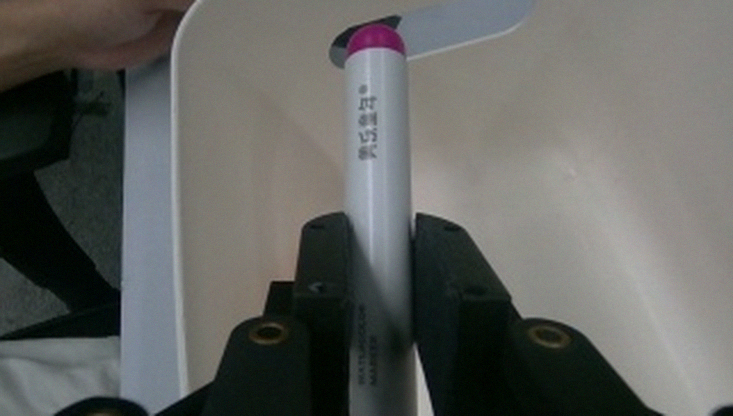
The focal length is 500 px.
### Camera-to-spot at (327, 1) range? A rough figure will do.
7 inches

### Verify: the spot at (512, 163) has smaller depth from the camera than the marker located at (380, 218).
no

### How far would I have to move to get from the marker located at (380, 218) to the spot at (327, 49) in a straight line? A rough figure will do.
5 inches

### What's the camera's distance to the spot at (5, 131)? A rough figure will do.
12 inches

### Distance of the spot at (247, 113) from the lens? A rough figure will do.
8 inches

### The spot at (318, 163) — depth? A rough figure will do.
10 inches

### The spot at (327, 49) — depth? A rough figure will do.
8 inches

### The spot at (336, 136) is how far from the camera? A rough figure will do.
10 inches

